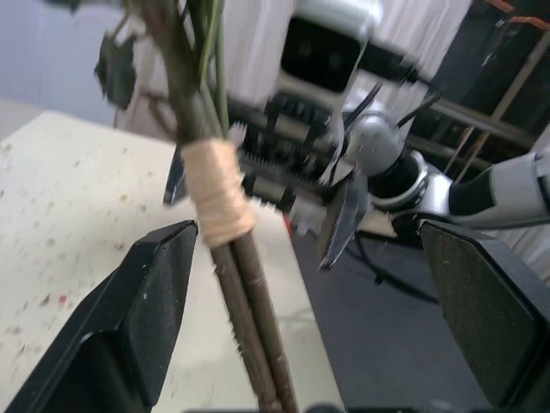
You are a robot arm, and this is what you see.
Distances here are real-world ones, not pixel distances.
| distance from pixel <506, 250> to pixel <441, 281> | 2 cm. |
| range to pixel <396, 83> | 19 cm. |
| deeper object, pixel <148, 201> vs pixel <503, 164> | Pixel <148, 201>. |
| pixel <37, 214> depth beyond pixel <506, 250> | 27 cm. |
| est. distance pixel <148, 201> to pixel <37, 214> | 13 cm. |
| distance pixel <369, 140> to pixel <396, 83> | 10 cm. |
